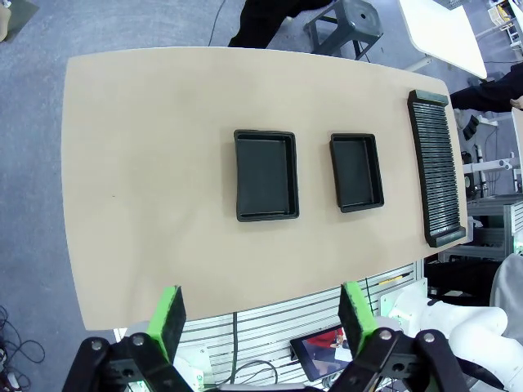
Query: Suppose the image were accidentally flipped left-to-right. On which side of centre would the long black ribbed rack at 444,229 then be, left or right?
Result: Left.
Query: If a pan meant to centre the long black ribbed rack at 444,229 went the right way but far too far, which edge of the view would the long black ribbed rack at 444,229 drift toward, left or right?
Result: Left.
